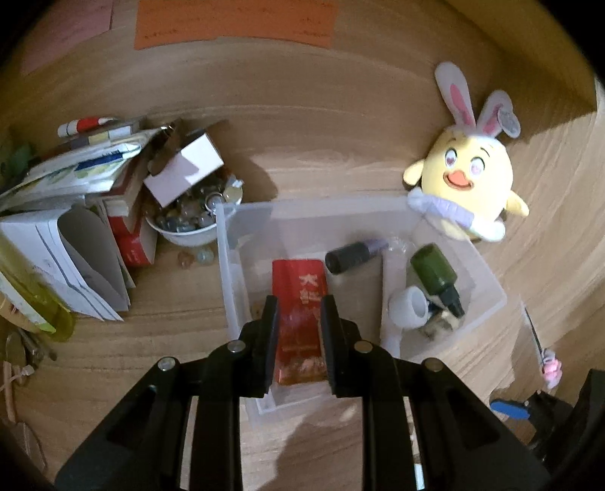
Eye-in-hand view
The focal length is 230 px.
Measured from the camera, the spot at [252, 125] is 9.4 inches away.
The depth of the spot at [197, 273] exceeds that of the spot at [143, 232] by 1.4 inches.
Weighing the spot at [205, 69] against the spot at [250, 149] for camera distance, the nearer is the spot at [205, 69].
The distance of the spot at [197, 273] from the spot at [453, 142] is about 14.9 inches.
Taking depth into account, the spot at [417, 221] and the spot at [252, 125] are 9.6 inches apart.
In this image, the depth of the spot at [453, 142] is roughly 10.3 inches.
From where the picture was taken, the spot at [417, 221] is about 11.3 inches away.
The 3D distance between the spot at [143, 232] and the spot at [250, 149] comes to 6.2 inches.
